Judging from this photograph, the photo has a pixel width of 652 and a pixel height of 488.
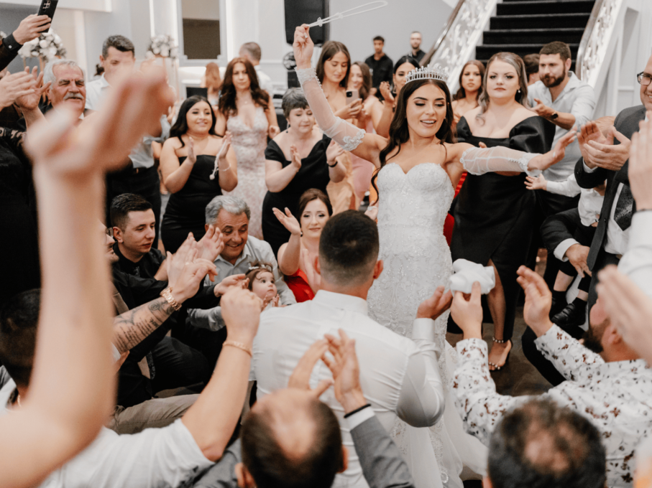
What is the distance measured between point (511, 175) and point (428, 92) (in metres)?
0.86

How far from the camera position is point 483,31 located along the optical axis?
22.2 ft

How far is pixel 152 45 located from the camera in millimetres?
7082

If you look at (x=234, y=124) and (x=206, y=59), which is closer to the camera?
(x=234, y=124)

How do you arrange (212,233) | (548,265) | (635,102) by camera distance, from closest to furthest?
(212,233) < (548,265) < (635,102)

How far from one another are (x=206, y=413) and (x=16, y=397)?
0.50m

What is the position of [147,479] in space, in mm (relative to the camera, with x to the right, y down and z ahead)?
(-339, 449, 1110)

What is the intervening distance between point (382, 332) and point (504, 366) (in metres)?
2.04

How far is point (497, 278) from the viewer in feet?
10.2

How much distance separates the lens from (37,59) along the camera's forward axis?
9.11 metres

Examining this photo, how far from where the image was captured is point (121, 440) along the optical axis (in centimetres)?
114

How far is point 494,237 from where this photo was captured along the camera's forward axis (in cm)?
309

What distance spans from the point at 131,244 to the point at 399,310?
1.19 meters

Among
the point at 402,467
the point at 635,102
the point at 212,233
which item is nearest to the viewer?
the point at 402,467

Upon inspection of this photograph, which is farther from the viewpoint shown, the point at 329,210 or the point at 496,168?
the point at 329,210

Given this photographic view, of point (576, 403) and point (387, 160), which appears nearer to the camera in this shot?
point (576, 403)

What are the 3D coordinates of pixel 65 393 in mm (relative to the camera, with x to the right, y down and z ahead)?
(-198, 114, 445)

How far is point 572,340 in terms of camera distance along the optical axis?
1517mm

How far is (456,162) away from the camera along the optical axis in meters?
2.44

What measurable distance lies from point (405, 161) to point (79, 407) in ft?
6.89

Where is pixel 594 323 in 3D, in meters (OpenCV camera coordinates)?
(0.86, 0.25, 1.84)

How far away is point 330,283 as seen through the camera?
5.00 ft

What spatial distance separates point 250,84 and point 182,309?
1.98 meters
